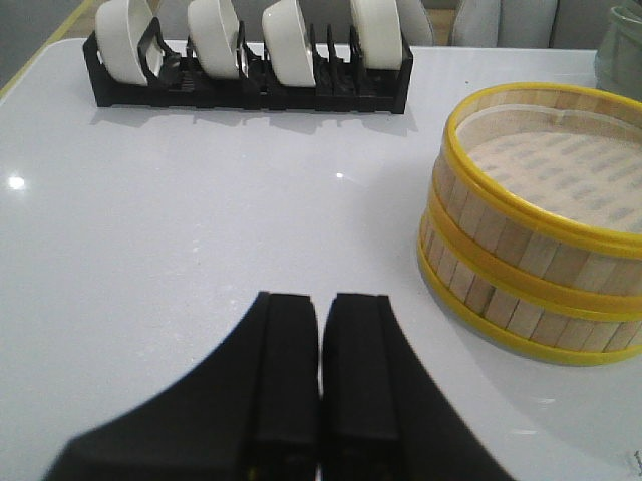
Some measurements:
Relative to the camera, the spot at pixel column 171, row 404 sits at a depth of 0.07 meters.
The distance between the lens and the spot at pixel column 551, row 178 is 0.38 meters.
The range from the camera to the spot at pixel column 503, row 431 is 0.34 meters.
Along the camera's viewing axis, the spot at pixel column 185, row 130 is 0.61 meters out.
